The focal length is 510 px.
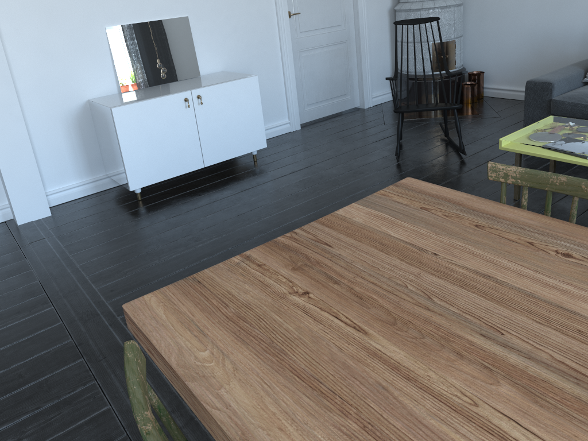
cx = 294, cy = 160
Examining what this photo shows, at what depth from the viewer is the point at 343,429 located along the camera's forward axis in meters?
0.79

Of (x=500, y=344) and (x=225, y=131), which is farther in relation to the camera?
(x=225, y=131)

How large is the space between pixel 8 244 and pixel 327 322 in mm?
2951

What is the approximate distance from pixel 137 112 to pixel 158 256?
114 cm

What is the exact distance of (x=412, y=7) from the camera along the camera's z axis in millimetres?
5249

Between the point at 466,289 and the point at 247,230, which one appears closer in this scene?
the point at 466,289

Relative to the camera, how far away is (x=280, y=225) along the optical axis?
10.2ft

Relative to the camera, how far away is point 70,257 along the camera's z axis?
9.89 ft

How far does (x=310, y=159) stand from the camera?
424 cm

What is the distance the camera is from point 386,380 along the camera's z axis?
2.90ft

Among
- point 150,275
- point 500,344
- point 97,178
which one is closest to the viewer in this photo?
point 500,344

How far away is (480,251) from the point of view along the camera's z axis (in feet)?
4.10

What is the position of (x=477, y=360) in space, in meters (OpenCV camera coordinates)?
(0.33, 0.36, 0.90)

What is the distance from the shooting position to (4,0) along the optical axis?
3.41 metres

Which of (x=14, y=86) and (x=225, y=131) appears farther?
(x=225, y=131)

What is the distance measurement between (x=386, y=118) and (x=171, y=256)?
9.87ft

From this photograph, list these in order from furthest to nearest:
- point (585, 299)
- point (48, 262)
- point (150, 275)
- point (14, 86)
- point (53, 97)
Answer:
1. point (53, 97)
2. point (14, 86)
3. point (48, 262)
4. point (150, 275)
5. point (585, 299)

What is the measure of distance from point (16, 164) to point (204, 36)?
1.80 m

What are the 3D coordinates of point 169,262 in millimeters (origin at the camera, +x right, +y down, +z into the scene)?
(-699, 573, 2828)

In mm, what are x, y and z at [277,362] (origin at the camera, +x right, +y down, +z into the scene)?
(-31, 381, 951)

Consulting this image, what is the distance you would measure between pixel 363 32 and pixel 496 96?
161 cm

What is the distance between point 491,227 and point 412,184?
0.37 m

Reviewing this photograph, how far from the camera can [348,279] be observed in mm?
1196
